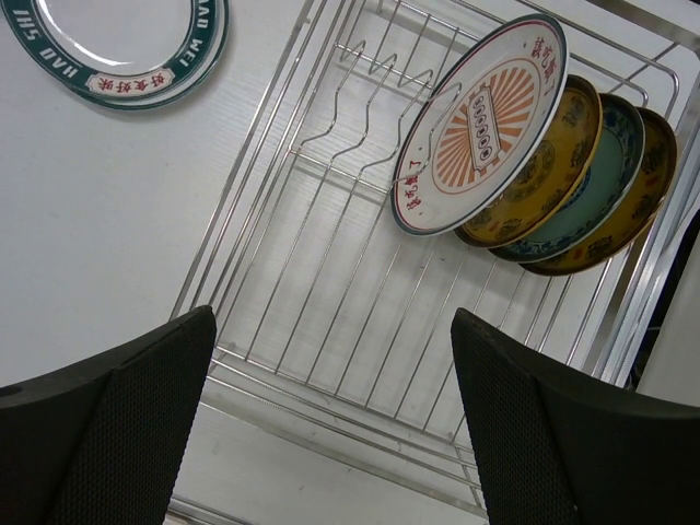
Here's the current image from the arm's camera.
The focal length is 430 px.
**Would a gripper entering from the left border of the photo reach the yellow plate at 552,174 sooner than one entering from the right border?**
no

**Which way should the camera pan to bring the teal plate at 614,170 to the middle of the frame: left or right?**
right

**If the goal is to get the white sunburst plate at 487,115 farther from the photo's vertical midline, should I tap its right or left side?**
left

